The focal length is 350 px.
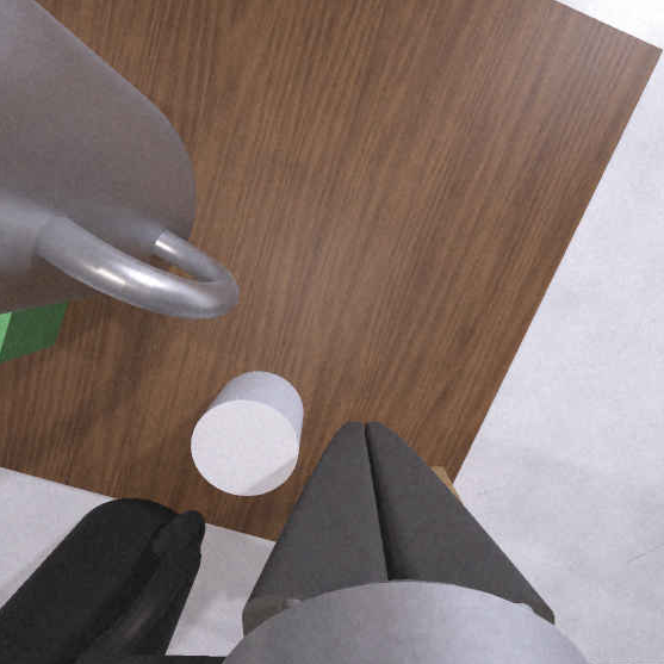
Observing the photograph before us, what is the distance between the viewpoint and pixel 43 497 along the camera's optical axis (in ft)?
0.57

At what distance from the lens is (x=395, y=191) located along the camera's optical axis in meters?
0.14

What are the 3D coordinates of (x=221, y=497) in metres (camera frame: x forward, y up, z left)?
(0.175, -0.084, 0.056)

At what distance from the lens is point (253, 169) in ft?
0.46

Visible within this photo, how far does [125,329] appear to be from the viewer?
154mm

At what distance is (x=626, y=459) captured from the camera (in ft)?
0.58

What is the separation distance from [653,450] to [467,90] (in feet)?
0.64

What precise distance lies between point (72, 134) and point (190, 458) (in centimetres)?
14.3

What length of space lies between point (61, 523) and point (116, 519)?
0.149 feet

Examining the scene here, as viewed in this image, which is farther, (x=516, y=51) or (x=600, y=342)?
(x=600, y=342)

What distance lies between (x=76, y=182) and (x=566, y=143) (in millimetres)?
170

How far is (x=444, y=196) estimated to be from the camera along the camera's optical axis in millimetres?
145

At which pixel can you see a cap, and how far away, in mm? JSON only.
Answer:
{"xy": [249, 435], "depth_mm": 132}

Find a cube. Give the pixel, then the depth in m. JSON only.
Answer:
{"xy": [29, 330], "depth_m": 0.136}

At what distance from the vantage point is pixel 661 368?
166 mm

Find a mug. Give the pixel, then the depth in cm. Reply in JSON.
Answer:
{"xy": [105, 587], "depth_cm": 13.1}

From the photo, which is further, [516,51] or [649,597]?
[649,597]

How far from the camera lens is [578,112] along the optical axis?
0.14 meters

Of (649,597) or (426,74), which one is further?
(649,597)

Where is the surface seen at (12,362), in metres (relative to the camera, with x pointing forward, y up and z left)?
(0.157, -0.014, 0.145)
